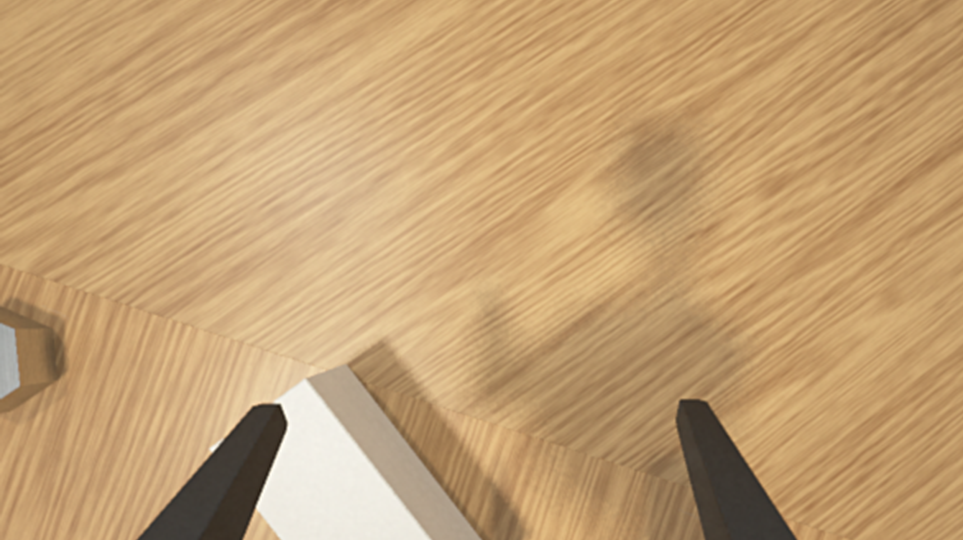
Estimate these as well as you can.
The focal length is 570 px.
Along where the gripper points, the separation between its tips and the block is 1.5 inches.
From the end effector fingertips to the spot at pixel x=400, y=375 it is 6.2 inches.
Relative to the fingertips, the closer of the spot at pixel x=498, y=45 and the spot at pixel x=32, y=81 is the spot at pixel x=498, y=45.
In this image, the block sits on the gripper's left.
